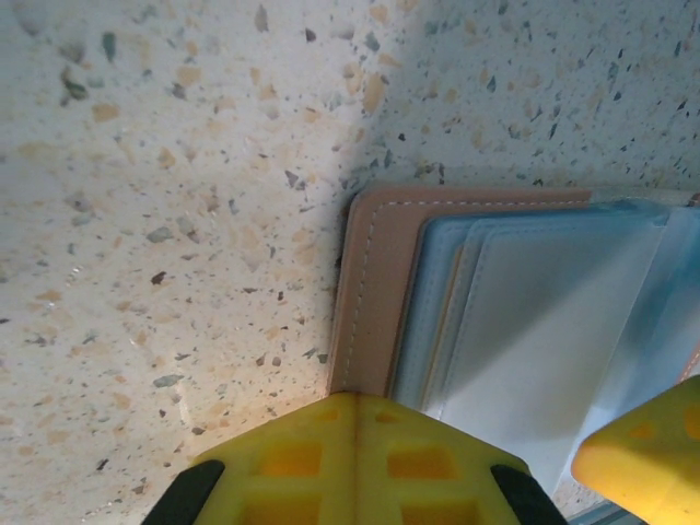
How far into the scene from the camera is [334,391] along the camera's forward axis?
3.46 inches

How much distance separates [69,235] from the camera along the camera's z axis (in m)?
0.06

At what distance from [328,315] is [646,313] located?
0.318 feet

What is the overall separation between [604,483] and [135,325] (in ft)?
0.38

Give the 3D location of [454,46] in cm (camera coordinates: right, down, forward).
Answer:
(1.7, -3.6, 7.1)

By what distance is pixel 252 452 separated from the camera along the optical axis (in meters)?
0.07

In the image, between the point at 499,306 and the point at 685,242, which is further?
the point at 685,242

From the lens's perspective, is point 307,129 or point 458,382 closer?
point 307,129

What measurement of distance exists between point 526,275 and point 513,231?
12 mm

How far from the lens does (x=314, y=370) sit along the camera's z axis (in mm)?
87

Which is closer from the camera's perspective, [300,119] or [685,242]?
[300,119]

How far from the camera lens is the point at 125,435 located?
74mm

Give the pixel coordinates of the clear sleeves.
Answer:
(525, 316)

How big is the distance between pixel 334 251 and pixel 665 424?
9.3cm

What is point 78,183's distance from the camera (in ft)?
0.18

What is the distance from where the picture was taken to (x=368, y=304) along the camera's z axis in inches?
3.19

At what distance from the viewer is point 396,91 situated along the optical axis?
2.73 inches

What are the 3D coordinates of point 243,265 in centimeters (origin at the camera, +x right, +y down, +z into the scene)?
(-1.8, 0.1, 7.0)
